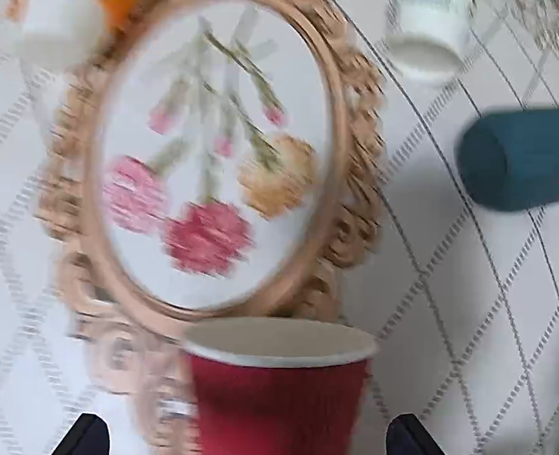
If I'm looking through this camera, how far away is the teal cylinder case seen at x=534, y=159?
It's 8.2 in away.
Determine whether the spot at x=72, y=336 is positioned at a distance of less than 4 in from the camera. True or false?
False
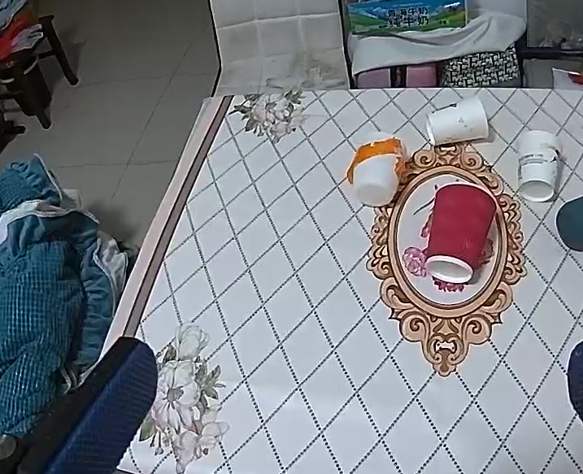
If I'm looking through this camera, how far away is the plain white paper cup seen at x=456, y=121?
It's 28.4 in away.
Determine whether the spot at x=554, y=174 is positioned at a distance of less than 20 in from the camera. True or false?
False
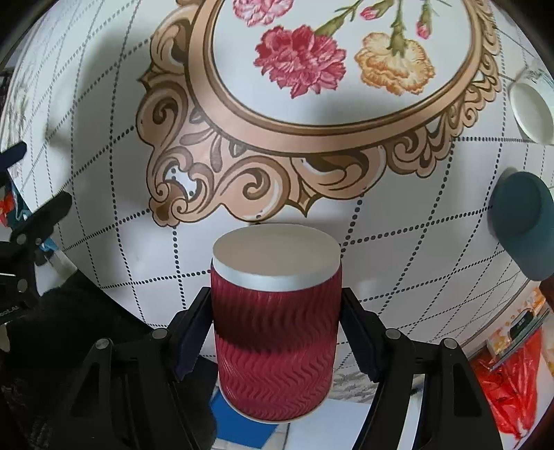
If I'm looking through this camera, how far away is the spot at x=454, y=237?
It's 5.4 in away.
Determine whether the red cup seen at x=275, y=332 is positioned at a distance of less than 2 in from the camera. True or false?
False
